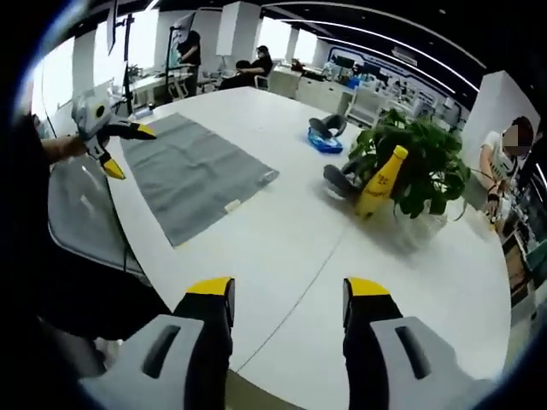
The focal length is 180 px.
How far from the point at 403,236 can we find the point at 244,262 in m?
0.426

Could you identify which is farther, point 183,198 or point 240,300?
point 183,198

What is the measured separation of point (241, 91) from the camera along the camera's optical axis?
1152mm

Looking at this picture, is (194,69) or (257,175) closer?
(257,175)

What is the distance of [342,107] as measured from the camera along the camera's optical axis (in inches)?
97.26

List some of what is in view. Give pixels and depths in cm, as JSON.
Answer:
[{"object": "potted green plant", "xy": [410, 166], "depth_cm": 31.7}, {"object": "table", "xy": [298, 248], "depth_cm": 35.4}, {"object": "yellow bottle", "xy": [377, 184], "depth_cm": 37.0}]

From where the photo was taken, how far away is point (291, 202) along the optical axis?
44.2 cm

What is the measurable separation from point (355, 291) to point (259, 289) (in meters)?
0.236

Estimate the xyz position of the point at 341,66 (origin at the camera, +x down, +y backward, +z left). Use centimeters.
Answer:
(-414.3, -432.7, -179.9)

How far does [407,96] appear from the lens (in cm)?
413.9

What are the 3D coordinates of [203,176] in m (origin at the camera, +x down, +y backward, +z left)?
(-0.060, -0.450, 0.215)

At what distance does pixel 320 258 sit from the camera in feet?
1.130

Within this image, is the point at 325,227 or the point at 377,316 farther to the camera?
the point at 325,227

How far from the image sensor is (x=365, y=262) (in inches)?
13.78

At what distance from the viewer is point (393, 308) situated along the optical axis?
0.063 metres

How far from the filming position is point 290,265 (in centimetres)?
32.4

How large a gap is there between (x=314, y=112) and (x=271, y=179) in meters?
0.749

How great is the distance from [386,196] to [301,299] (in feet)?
0.944
